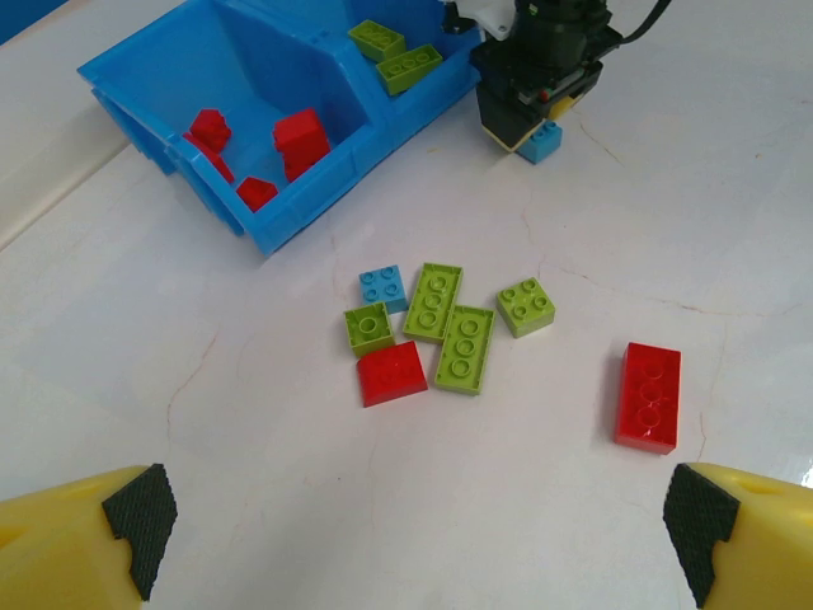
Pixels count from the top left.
Should the robot shift its gripper right or left to make more space between the gripper and the red sloped lego at (x=651, y=375)?
1. left
2. right
1. left
Relative position in the image: is the lime-green lego at (x=433, y=299) right or left of the red sloped lego at (x=651, y=375)?
1. right
2. left
2. left
Will the fingertips stop short of the lime-green lego at (x=433, y=299) if the gripper is pushed forward 700mm?
1. No
2. Yes
1. No
